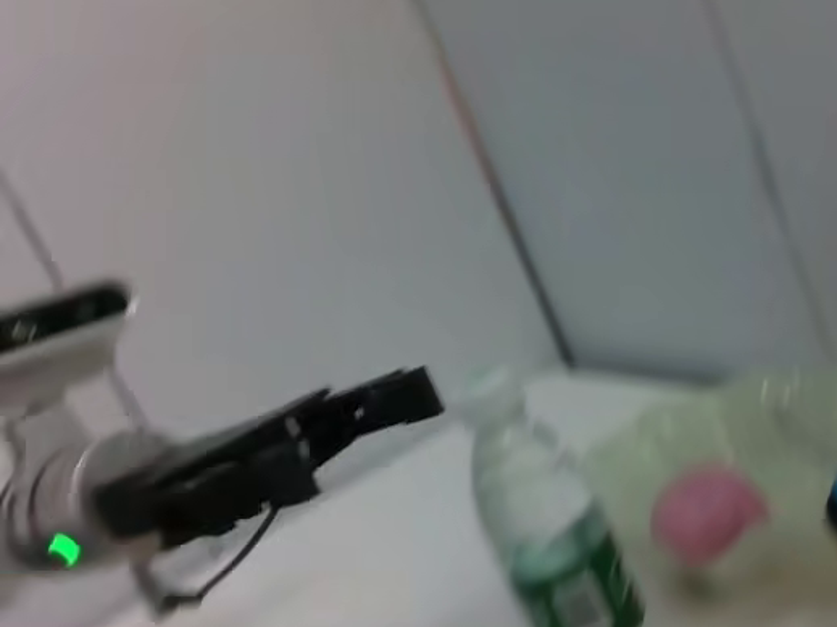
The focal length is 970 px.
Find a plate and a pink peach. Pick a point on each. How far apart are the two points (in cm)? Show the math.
Plate: at (807, 419), depth ≈ 63.1 cm
Pink peach: at (708, 518), depth ≈ 52.1 cm
Difference across the image ≈ 9.4 cm
Depth difference = 63.1 - 52.1 = 11.0 cm
Distance = √(difference across the image² + depth difference²) = √(9.4² + 11.0²) = 14.5 cm
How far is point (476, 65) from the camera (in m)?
0.903
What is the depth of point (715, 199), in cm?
71.5
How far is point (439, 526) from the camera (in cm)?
76.6
